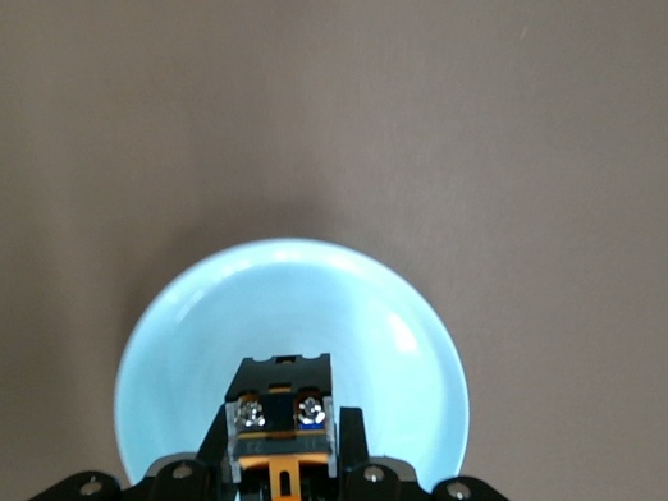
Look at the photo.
**Any idea how far the blue plate seen at (300, 320) is from the orange switch seen at (280, 433)?
[1] 0.138 m [2] 0.065 m [3] 0.291 m**
1

**Estimate the camera's range to the blue plate seen at (300, 320).
[1] 0.260 m [2] 0.382 m**
1

**does pixel (493, 375) sit closer to the lens than the orange switch seen at (280, 433) does
[1] No [2] Yes**
1

**Along the viewing direction, how far away is pixel (402, 96)?
[1] 0.260 m [2] 0.149 m**
1

**Please report the distance between the lens and pixel (77, 49).
[1] 0.485 m [2] 0.074 m [3] 0.259 m [4] 0.138 m**
3

**Say the depth of pixel (458, 254).
[1] 2.260 m [2] 1.106 m [3] 0.541 m [4] 0.265 m**
4

**How much distance separates the camera from pixel (394, 180)?
[1] 0.123 m [2] 0.563 m [3] 0.057 m [4] 0.263 m**
4

**Find the distance between pixel (381, 299) and the camera.
[1] 0.178 m [2] 0.257 m**
2

